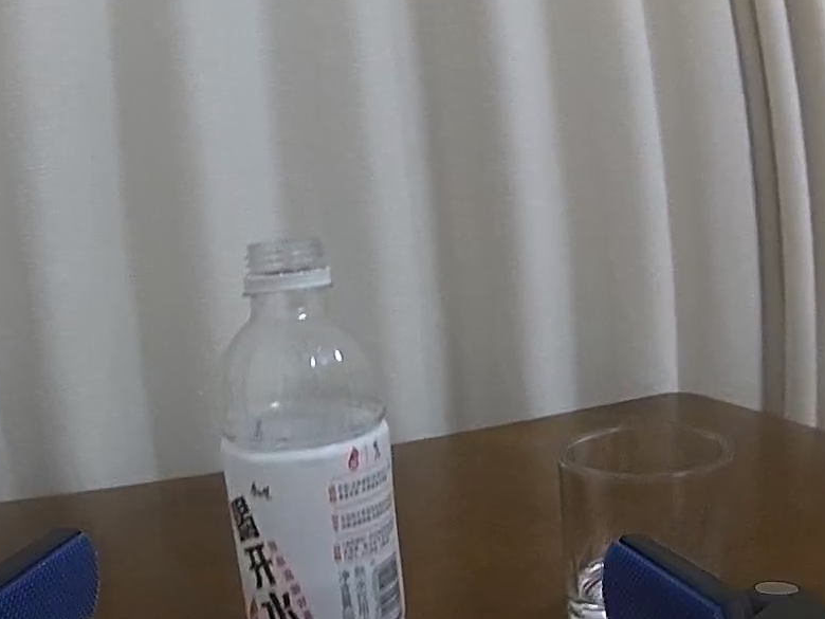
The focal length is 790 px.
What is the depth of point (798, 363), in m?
0.657
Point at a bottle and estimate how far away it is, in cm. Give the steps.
Position in the image: (304, 426)
Opposite edges: (227, 500), (391, 484)
Size in pixels = sqrt((391 - 227)**2 + (500 - 484)**2) = 165 px
Physical size ~ 5.4 cm
Distance = focal length * physical size / size in pixels = 790 * 5.4 / 165 = 25.9 cm
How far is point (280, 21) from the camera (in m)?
0.604
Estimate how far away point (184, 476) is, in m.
0.634
